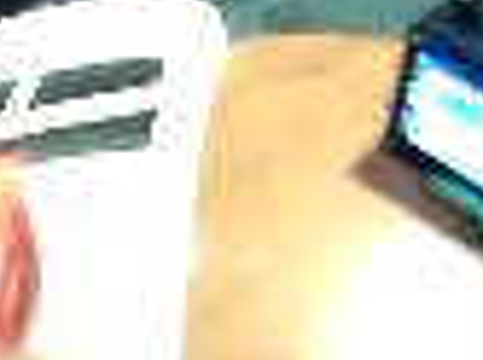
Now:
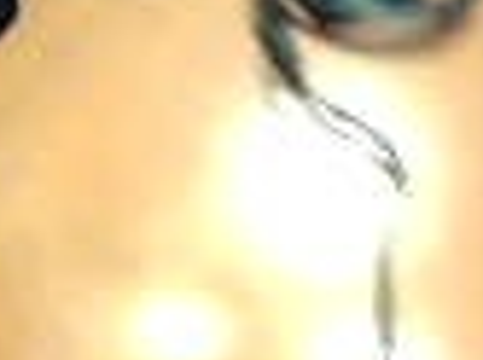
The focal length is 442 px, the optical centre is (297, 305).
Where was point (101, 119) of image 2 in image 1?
out of view
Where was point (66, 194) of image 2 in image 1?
out of view
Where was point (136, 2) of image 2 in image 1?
out of view
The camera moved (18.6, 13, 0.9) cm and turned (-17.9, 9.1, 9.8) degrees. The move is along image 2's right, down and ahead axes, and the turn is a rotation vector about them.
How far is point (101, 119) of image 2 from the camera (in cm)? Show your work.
Same point in image 1: out of view, so can't triangulate
Depth by eye: about 24.7 cm
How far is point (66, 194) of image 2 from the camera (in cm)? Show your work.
Same point in image 1: out of view, so can't triangulate
Depth by eye: about 24.0 cm
